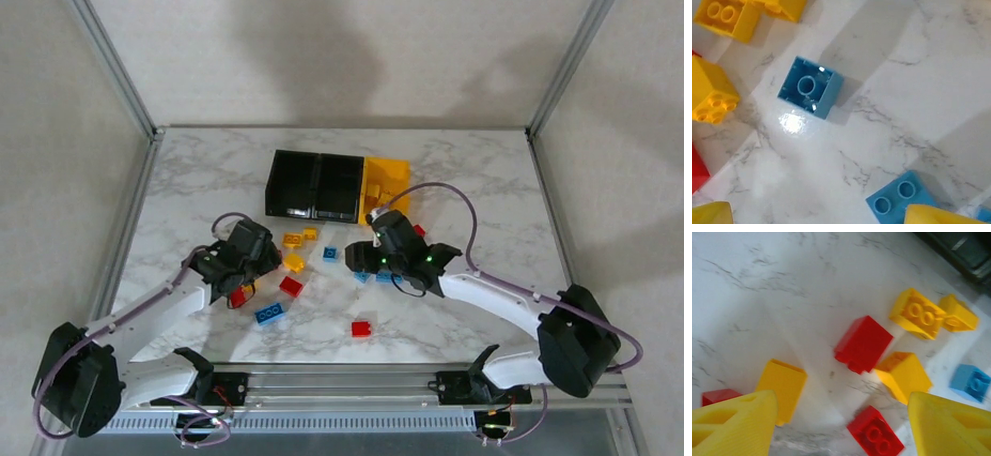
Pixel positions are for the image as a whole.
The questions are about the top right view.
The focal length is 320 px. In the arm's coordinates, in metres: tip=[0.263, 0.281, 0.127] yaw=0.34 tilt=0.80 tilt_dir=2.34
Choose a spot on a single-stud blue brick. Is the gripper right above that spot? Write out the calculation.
Single-stud blue brick: at (810, 88)
Spot straight below the gripper: (884, 205)
Error right in the picture ≈ -0.048 m
Error up in the picture ≈ 0.075 m
Picture right, in the arm's axes = (cos(yaw), sin(yaw)) = (cos(0.34), sin(0.34)) = (0.943, 0.333)
Picture up, in the arm's axes = (-sin(yaw), cos(yaw)) = (-0.333, 0.943)
Move = error right × picture right + error up × picture up = -0.048 × (0.943, 0.333) + 0.075 × (-0.333, 0.943) = (-0.070, 0.055) m
Goal = tip + move = (0.263, 0.281) + (-0.070, 0.055) = (0.193, 0.336) m
Distance to move = √((-0.070)² + 0.055²) = 0.089 m
Lined up (within 0.02 m)? 0.089 ≥ 0.02, so no
